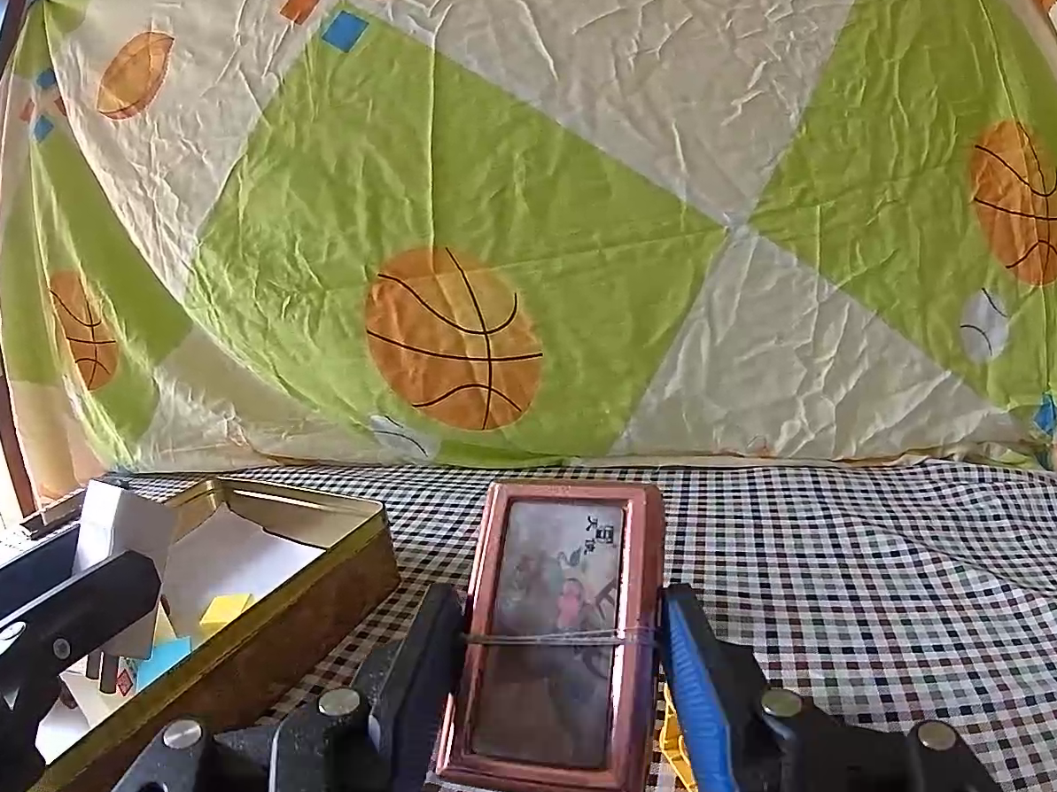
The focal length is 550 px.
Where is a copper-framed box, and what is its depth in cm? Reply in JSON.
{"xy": [516, 688], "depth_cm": 10.5}
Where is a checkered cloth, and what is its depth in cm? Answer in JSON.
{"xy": [984, 600], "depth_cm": 24.4}
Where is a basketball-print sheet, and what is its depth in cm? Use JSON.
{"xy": [497, 156], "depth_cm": 39.0}
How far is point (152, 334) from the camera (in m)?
0.490
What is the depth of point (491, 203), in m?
0.403
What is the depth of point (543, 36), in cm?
35.1
